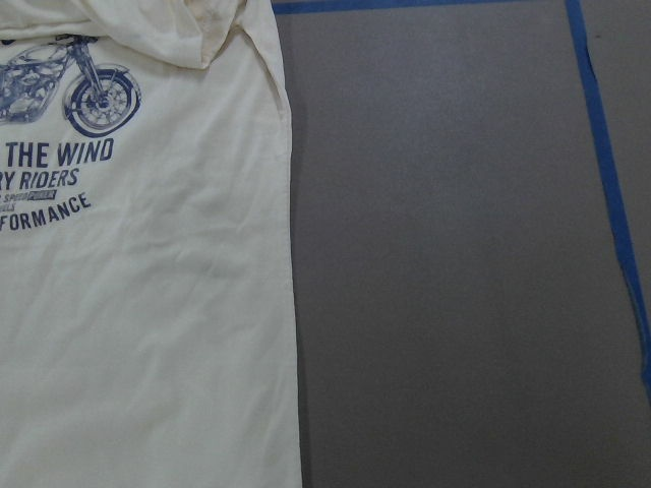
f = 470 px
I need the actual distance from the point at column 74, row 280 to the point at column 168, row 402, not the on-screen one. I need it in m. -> 0.094m
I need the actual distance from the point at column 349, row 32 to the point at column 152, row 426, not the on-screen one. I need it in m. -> 0.279m
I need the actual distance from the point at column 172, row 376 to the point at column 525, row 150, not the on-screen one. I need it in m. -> 0.249m
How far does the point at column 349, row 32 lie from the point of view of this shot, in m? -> 0.326m
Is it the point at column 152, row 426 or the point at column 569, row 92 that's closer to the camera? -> The point at column 152, row 426
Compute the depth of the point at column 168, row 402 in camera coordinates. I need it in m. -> 0.258m
